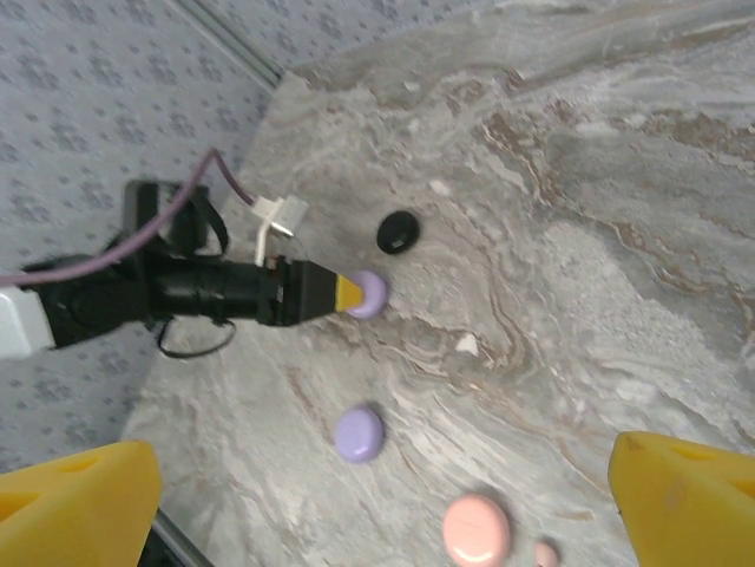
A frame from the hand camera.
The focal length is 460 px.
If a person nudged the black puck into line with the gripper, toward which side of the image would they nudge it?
left

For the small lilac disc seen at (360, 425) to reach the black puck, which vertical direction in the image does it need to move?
up

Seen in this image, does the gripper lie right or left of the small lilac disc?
right

